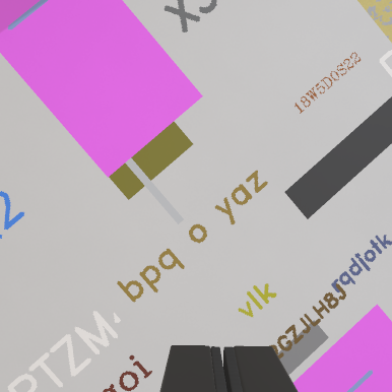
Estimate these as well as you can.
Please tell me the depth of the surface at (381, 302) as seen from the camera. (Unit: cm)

Measured from the camera, the surface at (381, 302) is 22.2 cm away.

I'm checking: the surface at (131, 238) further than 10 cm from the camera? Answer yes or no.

Yes.

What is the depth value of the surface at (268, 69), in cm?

The camera sees the surface at (268, 69) at a depth of 21.6 cm.

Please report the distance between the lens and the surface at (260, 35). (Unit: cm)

From the viewpoint of this photo, the surface at (260, 35) is 21.6 cm away.

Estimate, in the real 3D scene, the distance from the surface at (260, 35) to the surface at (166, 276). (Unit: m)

The real-world distance between the surface at (260, 35) and the surface at (166, 276) is approximately 0.099 m.

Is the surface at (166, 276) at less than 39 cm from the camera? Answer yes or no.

Yes.

